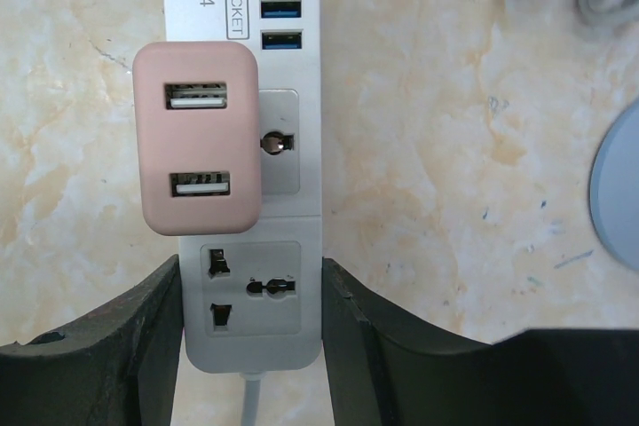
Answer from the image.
For the round blue socket at x=618, y=168 to line up with the gripper, a person would need to move it in this view to the left.
In camera directions, the white power strip at x=248, y=271 must be moved to the round blue socket at x=618, y=168 by 8in to the right, 2in up and 3in forward.
